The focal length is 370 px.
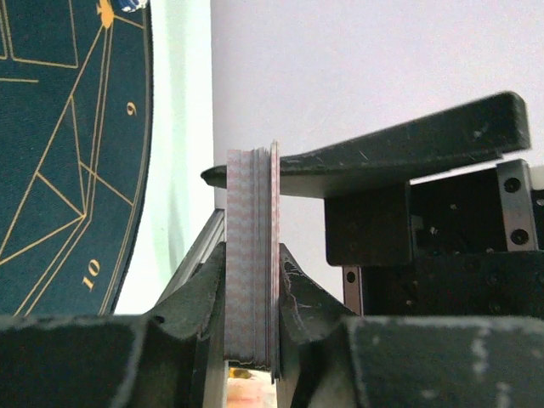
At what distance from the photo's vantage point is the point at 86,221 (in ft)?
0.861

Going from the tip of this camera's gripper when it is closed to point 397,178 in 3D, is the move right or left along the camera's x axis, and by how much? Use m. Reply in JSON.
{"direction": "right", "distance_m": 0.060}

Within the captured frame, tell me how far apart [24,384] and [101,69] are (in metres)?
0.291

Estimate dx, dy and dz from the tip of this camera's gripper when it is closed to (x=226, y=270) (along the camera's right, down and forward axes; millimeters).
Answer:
(-5, 1, -45)

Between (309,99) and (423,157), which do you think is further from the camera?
(309,99)

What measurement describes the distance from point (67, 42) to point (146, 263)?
0.238 m

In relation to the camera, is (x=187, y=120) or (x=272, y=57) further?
(x=272, y=57)

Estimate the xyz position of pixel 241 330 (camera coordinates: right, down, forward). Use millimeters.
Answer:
(-8, 34, 97)

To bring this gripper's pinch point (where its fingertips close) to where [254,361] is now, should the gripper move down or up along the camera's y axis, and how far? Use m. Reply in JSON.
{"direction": "down", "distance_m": 0.024}

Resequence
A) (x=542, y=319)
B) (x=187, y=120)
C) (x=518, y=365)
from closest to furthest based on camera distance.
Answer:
(x=518, y=365) < (x=542, y=319) < (x=187, y=120)

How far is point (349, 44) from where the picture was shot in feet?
2.242

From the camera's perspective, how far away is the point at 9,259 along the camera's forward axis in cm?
19.1

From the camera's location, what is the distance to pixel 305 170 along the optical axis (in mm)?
145

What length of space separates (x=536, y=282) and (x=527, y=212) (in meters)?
0.028

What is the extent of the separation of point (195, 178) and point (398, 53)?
1.440ft

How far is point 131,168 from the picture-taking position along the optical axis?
0.330 meters

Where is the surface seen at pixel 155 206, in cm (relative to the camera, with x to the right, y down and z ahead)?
(-13.2, 0.2, 41.2)

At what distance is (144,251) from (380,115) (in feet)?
1.743

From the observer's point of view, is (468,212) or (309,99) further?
(309,99)

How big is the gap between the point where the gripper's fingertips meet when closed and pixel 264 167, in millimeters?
53

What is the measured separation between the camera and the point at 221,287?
97mm

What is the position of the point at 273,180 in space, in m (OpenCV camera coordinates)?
(0.000, -0.007, 0.103)

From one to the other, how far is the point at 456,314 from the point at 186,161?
439 millimetres

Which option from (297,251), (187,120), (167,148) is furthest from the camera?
(297,251)

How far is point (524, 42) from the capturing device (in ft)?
2.156

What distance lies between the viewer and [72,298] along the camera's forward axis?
9.90 inches

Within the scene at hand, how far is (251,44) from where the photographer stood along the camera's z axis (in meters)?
0.696
